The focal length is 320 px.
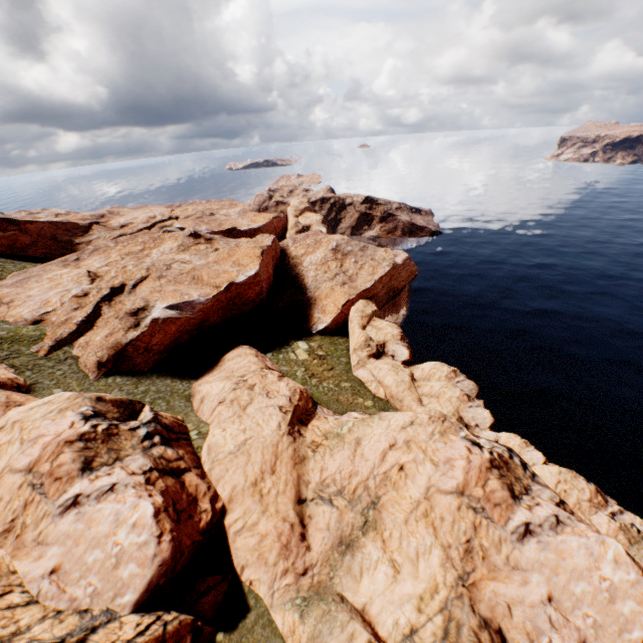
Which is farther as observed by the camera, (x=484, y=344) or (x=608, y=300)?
(x=608, y=300)

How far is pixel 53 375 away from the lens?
31.7m

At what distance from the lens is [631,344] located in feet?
143

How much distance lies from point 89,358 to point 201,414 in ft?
47.2

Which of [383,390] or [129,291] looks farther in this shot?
[129,291]

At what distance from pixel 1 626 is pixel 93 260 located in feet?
176

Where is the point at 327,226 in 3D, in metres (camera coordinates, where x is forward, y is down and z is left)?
(78.25, -23.11, -1.34)

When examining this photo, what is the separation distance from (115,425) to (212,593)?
11.5 m

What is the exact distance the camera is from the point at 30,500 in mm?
17750

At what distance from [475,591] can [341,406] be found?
18.1 m

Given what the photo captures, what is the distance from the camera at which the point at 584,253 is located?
69.1 metres

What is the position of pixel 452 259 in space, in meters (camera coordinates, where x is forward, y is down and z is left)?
(70.94, -13.63, -28.93)

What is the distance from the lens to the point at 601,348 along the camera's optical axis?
142 ft

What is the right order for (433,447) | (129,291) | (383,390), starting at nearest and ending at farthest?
(433,447), (383,390), (129,291)

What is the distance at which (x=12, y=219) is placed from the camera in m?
58.4

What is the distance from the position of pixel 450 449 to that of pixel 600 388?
2855cm

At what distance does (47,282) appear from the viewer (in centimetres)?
4519

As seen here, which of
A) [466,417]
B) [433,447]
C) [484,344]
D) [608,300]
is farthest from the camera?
[608,300]

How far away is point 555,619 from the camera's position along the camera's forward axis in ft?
53.1

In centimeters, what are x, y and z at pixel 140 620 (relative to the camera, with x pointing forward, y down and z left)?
(1477, 1373, 833)

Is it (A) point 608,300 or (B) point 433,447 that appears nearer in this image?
(B) point 433,447

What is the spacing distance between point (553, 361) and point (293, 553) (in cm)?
3986

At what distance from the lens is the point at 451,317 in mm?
51688
